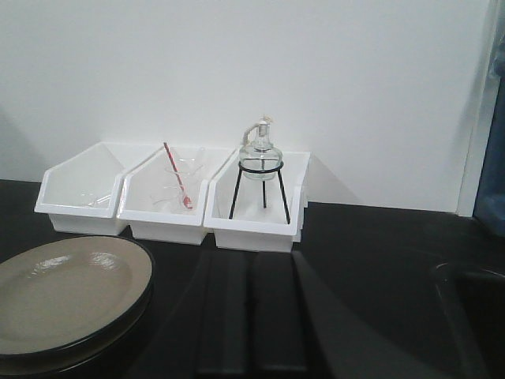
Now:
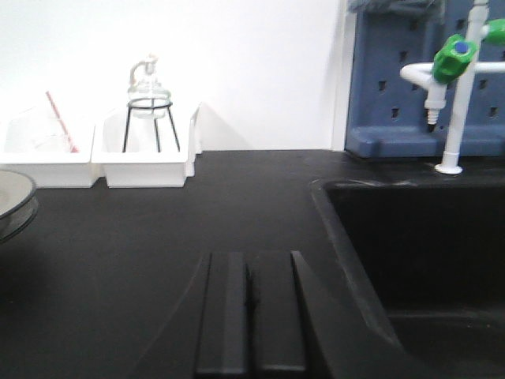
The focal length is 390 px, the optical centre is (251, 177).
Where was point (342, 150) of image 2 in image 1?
[469, 216]
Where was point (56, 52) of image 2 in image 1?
[176, 102]
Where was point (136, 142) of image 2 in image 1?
[243, 194]
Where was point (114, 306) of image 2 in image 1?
out of view
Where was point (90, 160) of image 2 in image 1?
[202, 224]
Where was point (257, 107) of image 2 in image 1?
[371, 163]
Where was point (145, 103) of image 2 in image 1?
[256, 163]
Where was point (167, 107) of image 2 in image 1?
[278, 170]
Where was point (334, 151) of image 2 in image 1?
[460, 217]
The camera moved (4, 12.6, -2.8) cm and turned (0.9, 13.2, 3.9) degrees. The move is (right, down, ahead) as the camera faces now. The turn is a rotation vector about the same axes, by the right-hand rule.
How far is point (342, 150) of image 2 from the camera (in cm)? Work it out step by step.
Match in image 1: (469, 216)
Lens distortion: small
Corrected for the turn = (469, 216) rotated by (-0.9, -13.2, -3.9) degrees = (365, 208)
Disparity in y = 208 - 150 = 58 px
Pixels from centre = 208 - 177 = 31 px
Depth = (focal length * move down - pixels from centre * move ahead) / disparity = (390 * 12.6 - 31 * (-2.8)) / 58 = (4914 - (-86.8)) / 58 = 5000.8 / 58 = 86.2 cm
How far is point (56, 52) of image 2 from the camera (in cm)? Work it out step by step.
Match in image 1: (176, 102)
Lens distortion: small
Corrected for the turn = (176, 102) rotated by (-0.9, -13.2, -3.9) degrees = (72, 112)
Disparity in y = 112 - 52 = 60 px
Pixels from centre = 112 - 177 = -65 px
Depth = (focal length * move down - pixels from centre * move ahead) / disparity = (390 * 12.6 - (-65) * (-2.8)) / 60 = (4914 - 182) / 60 = 4732 / 60 = 78.9 cm
